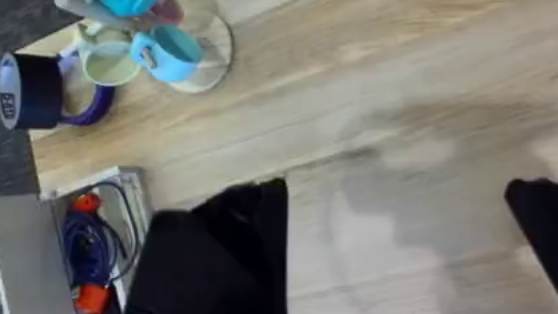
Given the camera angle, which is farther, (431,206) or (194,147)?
(194,147)

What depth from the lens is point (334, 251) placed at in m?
0.526

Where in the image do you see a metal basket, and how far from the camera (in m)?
(51,263), 0.576 m

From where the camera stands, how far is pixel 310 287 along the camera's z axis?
0.533 metres

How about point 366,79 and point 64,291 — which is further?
point 64,291

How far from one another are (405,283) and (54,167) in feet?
1.566

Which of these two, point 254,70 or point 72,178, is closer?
point 254,70

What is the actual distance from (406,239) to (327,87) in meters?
0.183

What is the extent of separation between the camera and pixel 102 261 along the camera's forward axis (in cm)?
57.0

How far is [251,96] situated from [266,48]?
5.8cm

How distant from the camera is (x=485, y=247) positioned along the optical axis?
1.556 ft

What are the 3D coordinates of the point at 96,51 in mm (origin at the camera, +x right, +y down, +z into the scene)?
(-176, -102, 473)

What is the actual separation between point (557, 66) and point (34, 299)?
59.3cm

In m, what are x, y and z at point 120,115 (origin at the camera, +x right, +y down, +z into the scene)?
(-0.203, -0.053, 0.628)

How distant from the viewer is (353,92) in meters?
0.525

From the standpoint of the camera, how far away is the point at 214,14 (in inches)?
23.01

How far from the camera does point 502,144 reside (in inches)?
18.57

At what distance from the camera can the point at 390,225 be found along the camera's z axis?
0.506 meters
